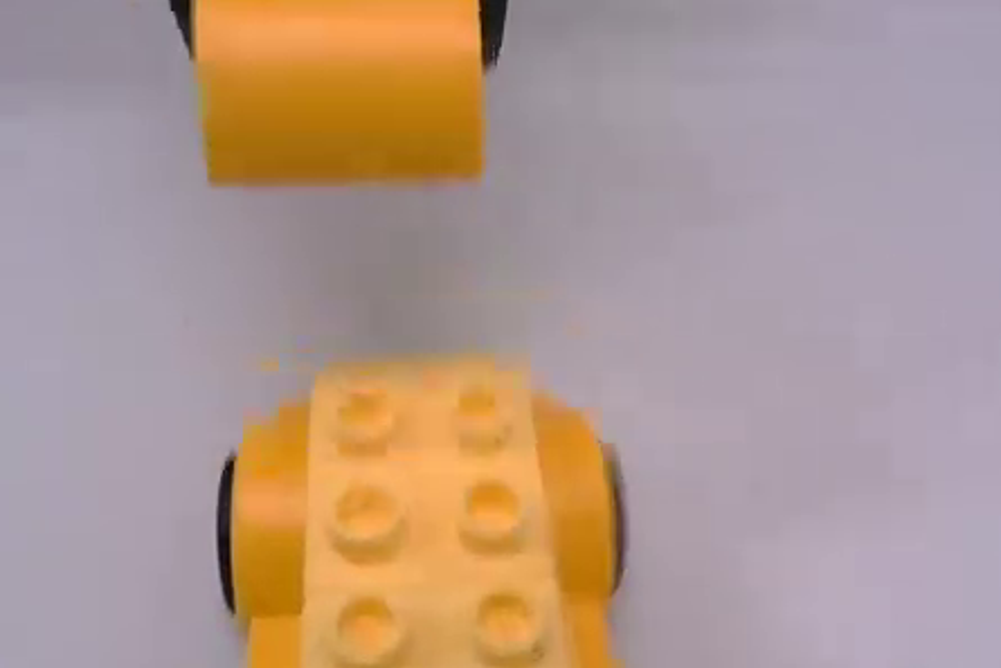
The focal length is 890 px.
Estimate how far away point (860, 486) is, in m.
0.172
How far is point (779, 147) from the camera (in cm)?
24.6
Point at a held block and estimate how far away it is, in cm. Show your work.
Location: (343, 68)
Edges: (192, 25), (480, 25)
Apparent span = 480 - 192 = 288 px
Actual span: about 3.2 cm
Depth = focal length * actual span / apparent span = 890 * 3.2 / 288 = 9.9 cm
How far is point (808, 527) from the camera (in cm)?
16.5
